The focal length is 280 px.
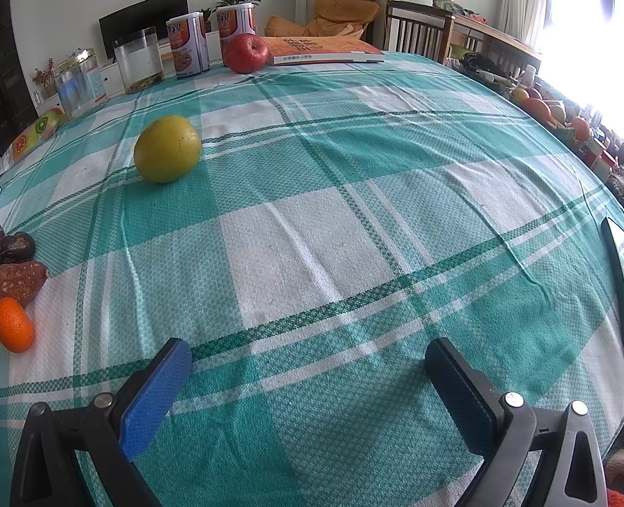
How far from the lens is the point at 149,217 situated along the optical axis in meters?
0.16

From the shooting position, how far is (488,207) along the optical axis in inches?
6.69

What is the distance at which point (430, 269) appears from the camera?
0.14 meters

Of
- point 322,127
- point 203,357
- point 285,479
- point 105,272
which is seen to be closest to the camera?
point 285,479

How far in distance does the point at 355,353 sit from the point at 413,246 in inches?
2.73

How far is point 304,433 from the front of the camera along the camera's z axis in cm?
8.8

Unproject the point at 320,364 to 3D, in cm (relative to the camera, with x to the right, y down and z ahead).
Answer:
(0.4, 4.6, 10.7)

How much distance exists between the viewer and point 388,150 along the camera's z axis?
0.676ft

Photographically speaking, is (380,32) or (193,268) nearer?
(193,268)

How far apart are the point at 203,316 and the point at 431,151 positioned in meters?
0.21

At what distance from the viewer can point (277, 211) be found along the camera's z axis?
6.29 inches

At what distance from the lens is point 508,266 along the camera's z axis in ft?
0.45

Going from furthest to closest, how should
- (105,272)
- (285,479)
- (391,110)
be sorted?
(391,110) → (105,272) → (285,479)

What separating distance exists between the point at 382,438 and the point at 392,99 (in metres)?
0.32

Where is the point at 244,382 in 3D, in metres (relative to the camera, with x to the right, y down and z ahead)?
(-0.027, 0.052, 0.100)

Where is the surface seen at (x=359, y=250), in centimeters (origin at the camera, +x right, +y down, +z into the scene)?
(2.5, -0.2, 14.4)

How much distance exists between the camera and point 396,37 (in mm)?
1631

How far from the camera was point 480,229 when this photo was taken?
0.510 ft

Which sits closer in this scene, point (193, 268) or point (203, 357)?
point (203, 357)

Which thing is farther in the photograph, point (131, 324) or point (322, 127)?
point (322, 127)

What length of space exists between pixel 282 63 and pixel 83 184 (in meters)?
0.34

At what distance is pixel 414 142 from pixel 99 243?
258 millimetres

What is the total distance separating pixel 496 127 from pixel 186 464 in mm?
423
